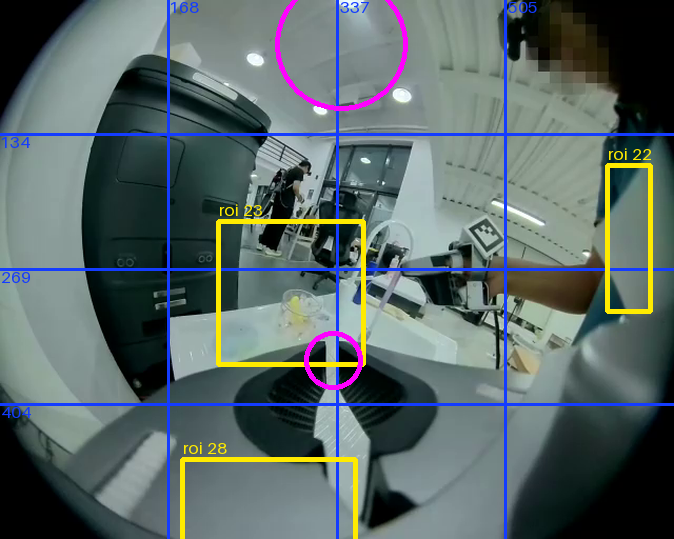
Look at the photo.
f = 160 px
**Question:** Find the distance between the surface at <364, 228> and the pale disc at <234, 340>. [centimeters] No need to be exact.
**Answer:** 558

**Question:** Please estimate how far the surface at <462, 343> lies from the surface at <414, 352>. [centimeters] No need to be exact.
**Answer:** 280

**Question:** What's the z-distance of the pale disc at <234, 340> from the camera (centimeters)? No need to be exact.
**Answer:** 25

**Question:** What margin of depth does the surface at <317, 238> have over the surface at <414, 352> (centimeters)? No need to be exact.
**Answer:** 144

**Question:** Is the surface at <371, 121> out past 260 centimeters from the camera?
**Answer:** Yes

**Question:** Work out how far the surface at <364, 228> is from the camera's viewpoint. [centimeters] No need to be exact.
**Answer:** 547

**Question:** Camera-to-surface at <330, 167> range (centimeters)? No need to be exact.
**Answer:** 598

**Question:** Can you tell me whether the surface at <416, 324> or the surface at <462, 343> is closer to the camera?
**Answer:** surface at <416, 324>

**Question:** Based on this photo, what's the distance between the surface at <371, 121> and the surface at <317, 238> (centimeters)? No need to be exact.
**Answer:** 532

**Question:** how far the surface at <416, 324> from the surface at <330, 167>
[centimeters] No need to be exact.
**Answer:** 697

